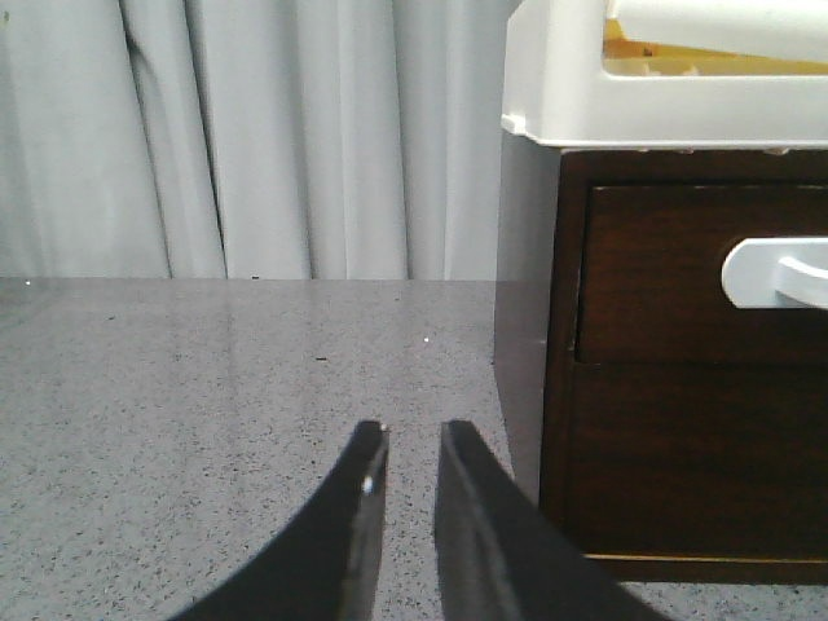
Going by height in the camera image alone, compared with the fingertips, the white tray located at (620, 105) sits higher.
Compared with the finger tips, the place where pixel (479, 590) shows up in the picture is lower.
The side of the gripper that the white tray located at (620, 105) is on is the right.
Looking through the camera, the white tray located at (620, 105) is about 25.3 cm away.
